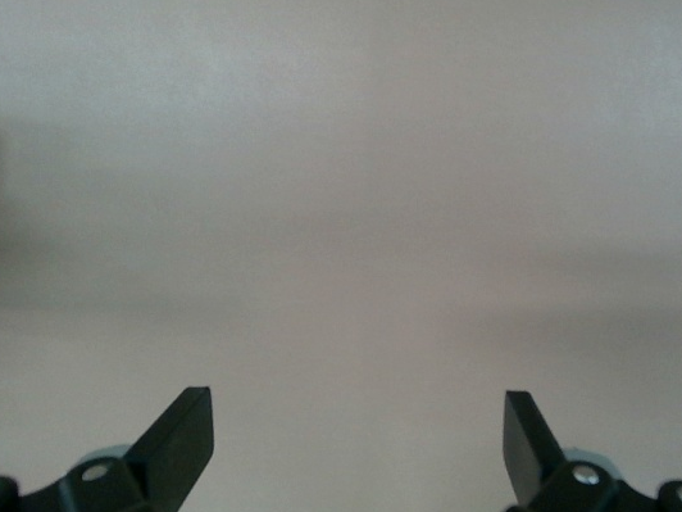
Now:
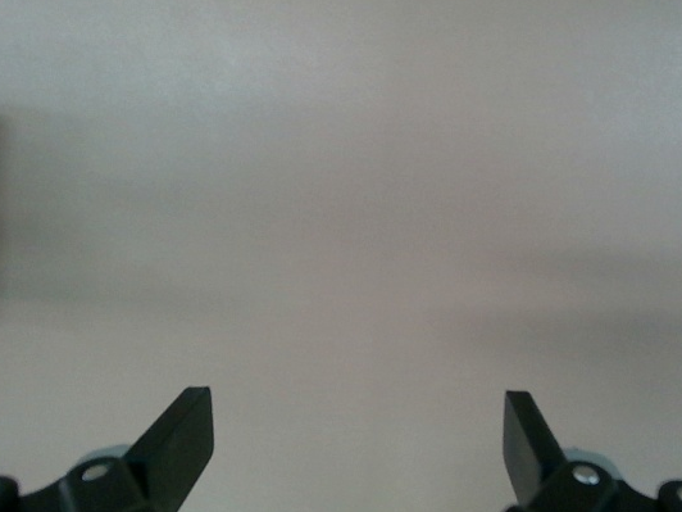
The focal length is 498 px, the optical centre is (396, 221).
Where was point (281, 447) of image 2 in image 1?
[275, 446]
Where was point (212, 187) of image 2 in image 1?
[198, 191]
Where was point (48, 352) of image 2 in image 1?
[41, 359]
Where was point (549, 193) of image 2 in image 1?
[531, 187]
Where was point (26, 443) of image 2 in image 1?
[23, 450]
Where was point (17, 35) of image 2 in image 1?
[1, 46]
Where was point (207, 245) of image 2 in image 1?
[195, 249]
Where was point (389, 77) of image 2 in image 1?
[369, 77]
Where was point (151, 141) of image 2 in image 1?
[137, 148]
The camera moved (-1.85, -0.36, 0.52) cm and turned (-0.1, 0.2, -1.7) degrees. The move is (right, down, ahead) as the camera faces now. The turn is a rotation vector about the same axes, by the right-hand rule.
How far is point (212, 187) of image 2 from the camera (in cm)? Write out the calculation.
Match in image 1: (198, 191)
Lens distortion: small
With the camera's turn undone = (198, 191) rotated by (0.1, -0.2, 1.7) degrees = (197, 184)
Shift in x = 197 - 212 = -15 px
Pixels from centre = 197 - 396 = -199 px
Depth = (focal length × move right - pixels from centre × move ahead) / shift = (498 × (-1.85) - (-199) × 0.52) / (-15) = (-921.3 - (-103.48)) / (-15) = -817.82 / (-15) = 54.5 cm
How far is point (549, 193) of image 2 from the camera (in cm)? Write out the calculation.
Match in image 1: (531, 187)
Lens distortion: small
With the camera's turn undone = (531, 187) rotated by (0.1, -0.2, 1.7) degrees = (530, 190)
Shift in x = 530 - 549 = -19 px
Pixels from centre = 530 - 396 = 134 px
Depth = (focal length × move right - pixels from centre × move ahead) / shift = (498 × (-1.85) - 134 × 0.52) / (-19) = (-921.3 - 69.68) / (-19) = -990.98 / (-19) = 52.2 cm
